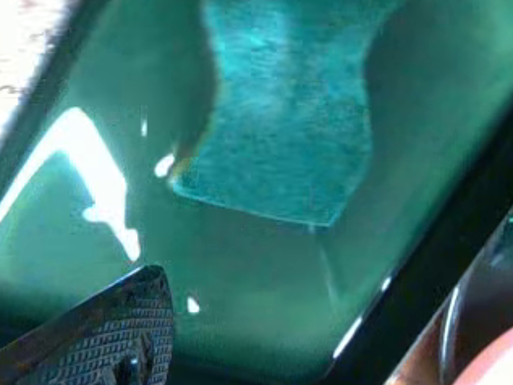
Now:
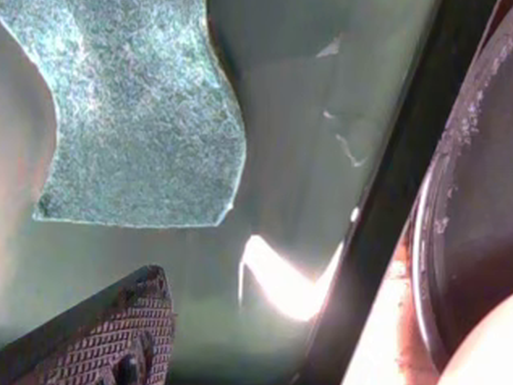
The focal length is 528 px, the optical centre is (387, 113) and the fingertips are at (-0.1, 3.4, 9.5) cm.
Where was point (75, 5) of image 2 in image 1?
[287, 12]
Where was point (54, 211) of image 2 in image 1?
[194, 188]
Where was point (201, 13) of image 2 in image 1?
[372, 39]
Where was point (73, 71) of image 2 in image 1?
[260, 67]
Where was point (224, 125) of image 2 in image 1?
[358, 138]
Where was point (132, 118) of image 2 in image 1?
[294, 118]
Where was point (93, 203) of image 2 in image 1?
[231, 187]
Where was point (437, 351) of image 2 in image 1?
[449, 368]
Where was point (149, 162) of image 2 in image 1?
[292, 159]
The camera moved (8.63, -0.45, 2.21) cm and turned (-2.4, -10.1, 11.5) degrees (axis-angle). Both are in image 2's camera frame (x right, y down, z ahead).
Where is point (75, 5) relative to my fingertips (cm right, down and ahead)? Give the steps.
Same point in image 1: (287, 12)
Lens distortion: small
Corrected for the turn = (287, 12) rotated by (2.4, 10.1, -11.5) degrees = (360, 4)
Shift in x = 360 - 75 = 285 px
Pixels from centre = 360 - 387 = -27 px
Depth = (focal length × move right - pixels from centre × move ahead) / shift = (528 × 8.63 - (-27) × 2.21) / 285 = (4556.64 - (-59.67)) / 285 = 4616.31 / 285 = 16.2 cm
Right of the camera = (x - centre x) × depth / focal length = (75 - 387) × 16.2 / 528 = -9.6 cm
Down from the camera = (y - centre y) × depth / focal length = (5 - 113) × 16.2 / 528 = -3.3 cm
From the fingertips = (right, down, depth) - fingertips = (-9.6, -3.3, 16.2) - (-0.1, 3.4, 9.5) = (-9.5, -6.7, 6.7) cm
If I closed now, would that point be between the fingertips? no
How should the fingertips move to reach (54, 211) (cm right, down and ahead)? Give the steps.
Same point in image 1: (194, 188)
Lens distortion: small
Corrected for the turn = (194, 188) rotated by (2.4, 10.1, -11.5) degrees = (310, 189)
Shift in x = 310 - 54 = 256 px
Pixels from centre = 310 - 387 = -77 px
Depth = (focal length × move right - pixels from centre × move ahead) / shift = (528 × 8.63 - (-77) × 2.21) / 256 = (4556.64 - (-170.17)) / 256 = 4726.81 / 256 = 18.5 cm
Right of the camera = (x - centre x) × depth / focal length = (54 - 387) × 18.5 / 528 = -11.7 cm
Down from the camera = (y - centre y) × depth / focal length = (211 - 113) × 18.5 / 528 = 3.4 cm
From the fingertips = (right, down, depth) - fingertips = (-11.7, 3.4, 18.5) - (-0.1, 3.4, 9.5) = (-11.6, 0.0, 9.0) cm
If I closed now, would that point be between the fingertips? no
